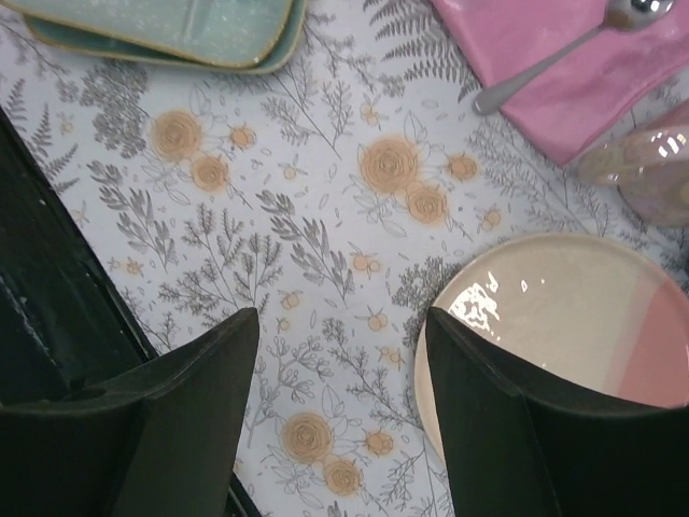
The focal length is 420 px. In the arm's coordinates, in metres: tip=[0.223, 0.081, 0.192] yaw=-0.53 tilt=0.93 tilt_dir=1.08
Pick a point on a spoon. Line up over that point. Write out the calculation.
Spoon: pixel (640, 15)
Going straight down, the gripper lands at: (353, 300)
Error right in the picture ≈ 0.204 m
Error up in the picture ≈ 0.205 m
Picture right, in the arm's axes = (cos(yaw), sin(yaw)) = (cos(-0.53), sin(-0.53)) = (0.863, -0.506)
Picture up, in the arm's axes = (-sin(yaw), cos(yaw)) = (0.506, 0.863)
Move = error right · picture right + error up · picture up = 0.204 · (0.863, -0.506) + 0.205 · (0.506, 0.863) = (0.280, 0.074) m
Target = tip + move = (0.223, 0.081) + (0.280, 0.074) = (0.503, 0.155) m
Distance to move = √(0.280² + 0.074²) = 0.290 m
Lined up before the move (within 0.02 m)? 0.290 ≥ 0.02, so no
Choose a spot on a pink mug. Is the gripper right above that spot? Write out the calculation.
Pink mug: pixel (647, 162)
Going straight down, the gripper lands at: (353, 300)
Error right in the picture ≈ 0.164 m
Error up in the picture ≈ 0.081 m
Picture right, in the arm's axes = (cos(yaw), sin(yaw)) = (cos(-0.53), sin(-0.53)) = (0.863, -0.506)
Picture up, in the arm's axes = (-sin(yaw), cos(yaw)) = (0.506, 0.863)
Move = error right · picture right + error up · picture up = 0.164 · (0.863, -0.506) + 0.081 · (0.506, 0.863) = (0.183, -0.013) m
Target = tip + move = (0.223, 0.081) + (0.183, -0.013) = (0.406, 0.068) m
Distance to move = √(0.183² + (-0.013)²) = 0.183 m
Lined up (within 0.02 m)? 0.183 ≥ 0.02, so no
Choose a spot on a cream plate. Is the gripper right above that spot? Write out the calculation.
Cream plate: pixel (573, 302)
Going straight down, the gripper lands at: (353, 300)
Error right in the picture ≈ 0.164 m
Error up in the picture ≈ 0.000 m
Picture right, in the arm's axes = (cos(yaw), sin(yaw)) = (cos(-0.53), sin(-0.53)) = (0.863, -0.506)
Picture up, in the arm's axes = (-sin(yaw), cos(yaw)) = (0.506, 0.863)
Move = error right · picture right + error up · picture up = 0.164 · (0.863, -0.506) + 0.000 · (0.506, 0.863) = (0.142, -0.083) m
Target = tip + move = (0.223, 0.081) + (0.142, -0.083) = (0.365, -0.002) m
Distance to move = √(0.142² + (-0.083)²) = 0.164 m
Lined up (within 0.02 m)? 0.164 ≥ 0.02, so no
